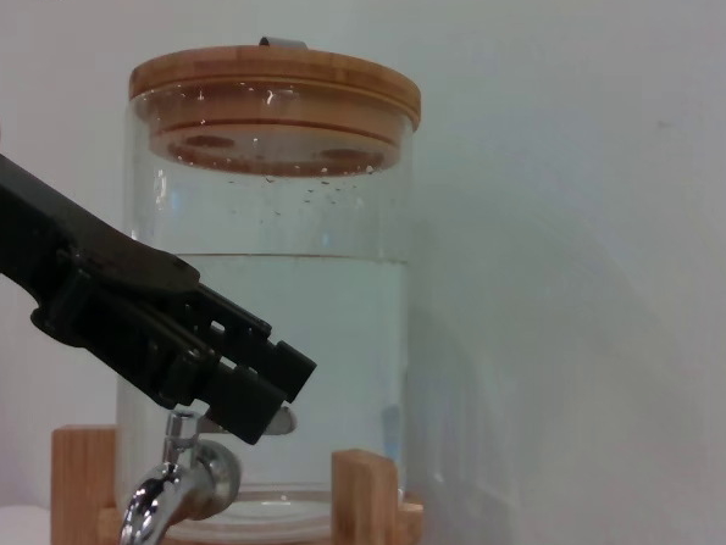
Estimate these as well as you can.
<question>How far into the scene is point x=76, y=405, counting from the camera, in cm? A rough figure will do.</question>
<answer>Its depth is about 72 cm.</answer>
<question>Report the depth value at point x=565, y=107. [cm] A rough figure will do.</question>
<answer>43 cm or so.</answer>
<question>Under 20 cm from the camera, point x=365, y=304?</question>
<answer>no</answer>
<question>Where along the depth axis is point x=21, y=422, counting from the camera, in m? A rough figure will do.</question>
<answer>It's 0.77 m away.</answer>
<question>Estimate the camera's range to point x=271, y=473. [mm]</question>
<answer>Roughly 334 mm from the viewpoint.</answer>
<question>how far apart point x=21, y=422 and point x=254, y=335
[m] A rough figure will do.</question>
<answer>Around 0.58 m.</answer>
